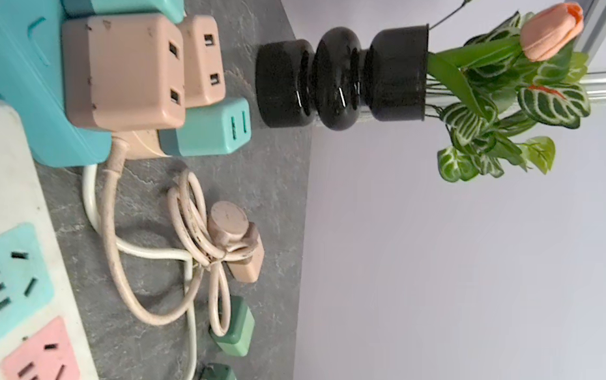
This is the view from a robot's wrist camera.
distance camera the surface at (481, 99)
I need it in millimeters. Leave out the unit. 431
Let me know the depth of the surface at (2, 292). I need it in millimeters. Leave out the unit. 151
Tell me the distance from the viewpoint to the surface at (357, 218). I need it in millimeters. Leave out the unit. 759
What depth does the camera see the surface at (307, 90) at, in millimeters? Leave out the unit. 507
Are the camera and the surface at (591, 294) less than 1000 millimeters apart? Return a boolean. True
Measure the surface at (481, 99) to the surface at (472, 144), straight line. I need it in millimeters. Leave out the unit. 54
